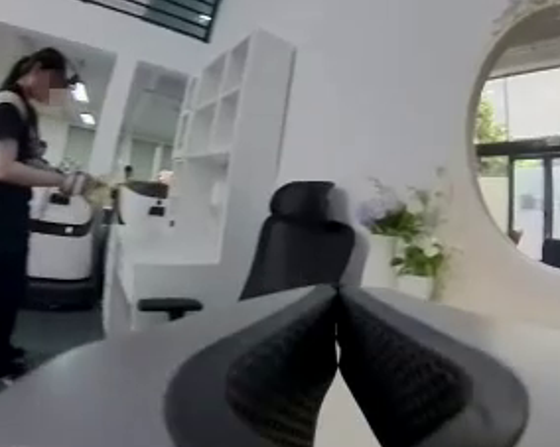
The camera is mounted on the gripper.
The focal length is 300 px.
1. Find the distance between the spot at (x=152, y=44) and the camera.
Roughly 2.74 metres from the viewpoint.
2. Find the distance between the spot at (x=119, y=69) and the camera.
Roughly 2.63 metres from the viewpoint.
3. Find the distance between the spot at (x=119, y=266) and the camera.
Roughly 1.42 metres from the viewpoint.
4. Find the distance between the spot at (x=210, y=272) and the camera.
Roughly 1.29 metres from the viewpoint.
5. Find the distance between the spot at (x=450, y=268) and the camera.
Roughly 0.64 metres from the viewpoint.
6. Find the distance between the spot at (x=156, y=255) and the camera.
Roughly 1.34 metres from the viewpoint.
